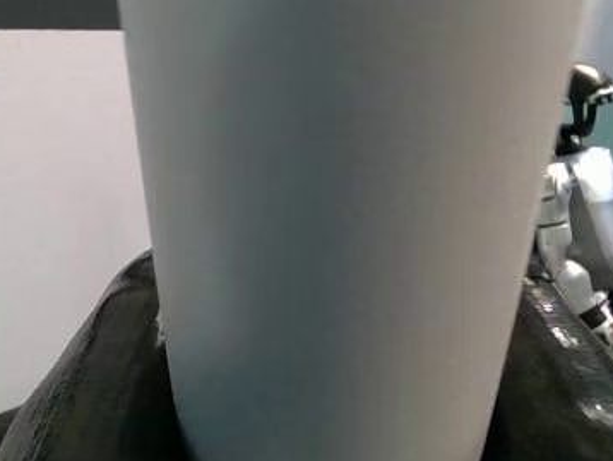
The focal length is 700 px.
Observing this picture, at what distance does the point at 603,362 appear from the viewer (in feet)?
0.216

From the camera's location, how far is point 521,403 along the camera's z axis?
6.3cm

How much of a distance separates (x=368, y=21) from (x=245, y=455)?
0.121 feet

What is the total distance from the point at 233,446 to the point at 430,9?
3.9 centimetres

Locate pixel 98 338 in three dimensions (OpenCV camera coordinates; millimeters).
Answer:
(-20, 10, 66)

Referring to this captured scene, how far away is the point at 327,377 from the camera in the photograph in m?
0.055

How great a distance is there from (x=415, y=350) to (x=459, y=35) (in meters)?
0.024

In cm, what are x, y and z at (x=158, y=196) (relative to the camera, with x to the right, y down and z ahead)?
(-1.2, -0.3, 5.6)

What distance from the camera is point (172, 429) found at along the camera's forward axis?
64mm

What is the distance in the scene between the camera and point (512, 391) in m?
0.064

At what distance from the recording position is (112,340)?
6.6cm

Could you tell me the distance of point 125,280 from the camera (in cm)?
7.5

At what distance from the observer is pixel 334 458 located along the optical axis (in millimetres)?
58

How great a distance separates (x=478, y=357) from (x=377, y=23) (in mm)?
28

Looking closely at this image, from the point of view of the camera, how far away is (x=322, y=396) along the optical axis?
56mm

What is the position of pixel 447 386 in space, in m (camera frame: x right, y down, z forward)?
(0.011, 0.012, 0.058)

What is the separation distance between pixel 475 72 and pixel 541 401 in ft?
0.095
